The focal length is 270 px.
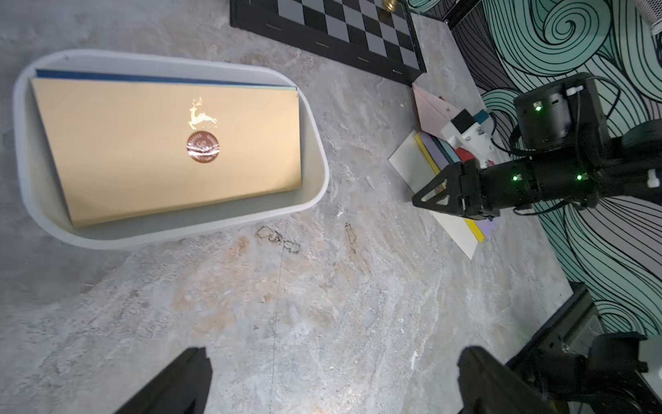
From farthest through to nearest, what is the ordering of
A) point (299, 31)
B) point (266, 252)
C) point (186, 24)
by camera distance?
point (299, 31) > point (186, 24) > point (266, 252)

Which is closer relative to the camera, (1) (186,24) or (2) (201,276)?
(2) (201,276)

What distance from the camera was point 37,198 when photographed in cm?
18.5

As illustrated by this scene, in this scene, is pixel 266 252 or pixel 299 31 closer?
pixel 266 252

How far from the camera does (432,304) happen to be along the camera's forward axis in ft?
1.337

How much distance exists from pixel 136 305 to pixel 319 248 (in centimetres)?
19.2

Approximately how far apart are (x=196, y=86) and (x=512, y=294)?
590 mm

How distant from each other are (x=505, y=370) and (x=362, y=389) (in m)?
0.286

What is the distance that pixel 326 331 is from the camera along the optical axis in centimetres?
32.1

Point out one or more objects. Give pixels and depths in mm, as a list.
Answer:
- peach envelope (139,174): 252 mm

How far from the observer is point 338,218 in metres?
0.376

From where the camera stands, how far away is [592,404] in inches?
14.85

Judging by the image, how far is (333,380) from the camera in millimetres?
307

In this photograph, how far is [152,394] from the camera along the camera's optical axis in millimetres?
72

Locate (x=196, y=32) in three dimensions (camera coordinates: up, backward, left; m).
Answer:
(0.216, -0.359, 0.178)

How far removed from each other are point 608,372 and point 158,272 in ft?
1.862

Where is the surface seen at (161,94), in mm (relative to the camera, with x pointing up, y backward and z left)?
(95, -245, 152)

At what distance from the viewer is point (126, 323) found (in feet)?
0.785
